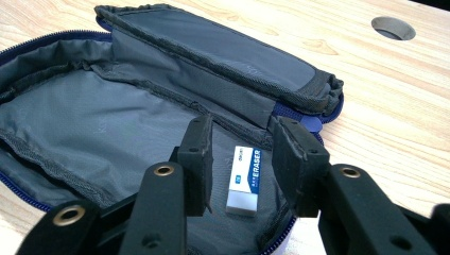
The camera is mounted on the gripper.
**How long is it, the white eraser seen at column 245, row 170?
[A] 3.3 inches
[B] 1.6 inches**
B

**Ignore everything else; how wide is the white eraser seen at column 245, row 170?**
0.7 inches

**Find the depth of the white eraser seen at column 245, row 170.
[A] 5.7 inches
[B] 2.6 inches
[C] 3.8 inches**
A

